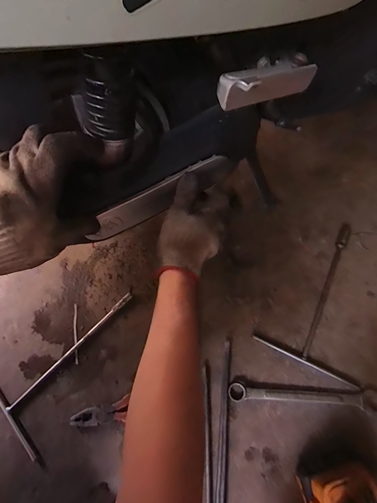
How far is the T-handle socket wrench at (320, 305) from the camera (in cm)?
51.3
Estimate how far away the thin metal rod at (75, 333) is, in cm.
51.8
